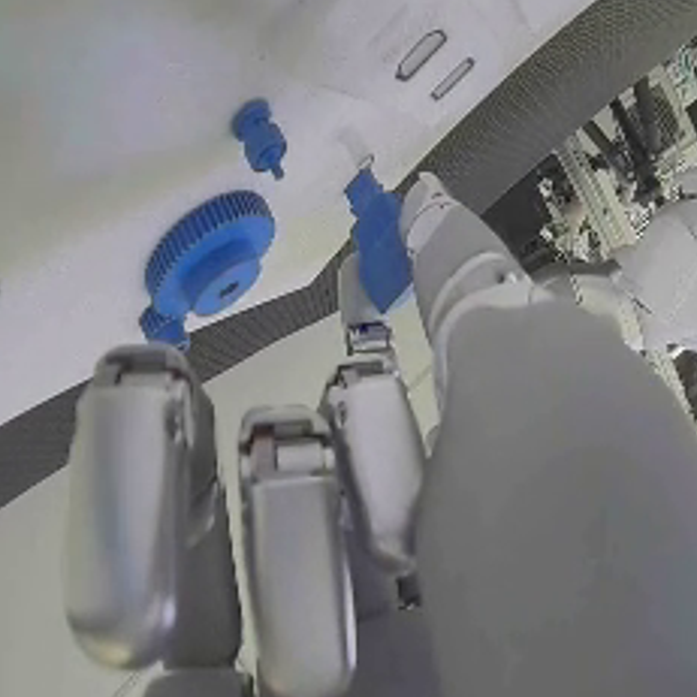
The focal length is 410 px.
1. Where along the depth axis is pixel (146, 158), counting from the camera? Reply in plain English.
About 4.6 inches.
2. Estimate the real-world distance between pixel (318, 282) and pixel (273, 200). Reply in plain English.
Approximately 7.4 inches.
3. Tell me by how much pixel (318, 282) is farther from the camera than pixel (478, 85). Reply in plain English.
Depth difference is 7.2 inches.
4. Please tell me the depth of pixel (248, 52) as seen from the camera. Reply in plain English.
Roughly 4.3 inches from the viewpoint.
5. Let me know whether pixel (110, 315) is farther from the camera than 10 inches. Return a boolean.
false
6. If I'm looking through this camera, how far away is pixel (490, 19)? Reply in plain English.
It's roughly 5.8 inches from the lens.
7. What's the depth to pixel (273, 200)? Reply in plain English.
It's 7.8 inches away.
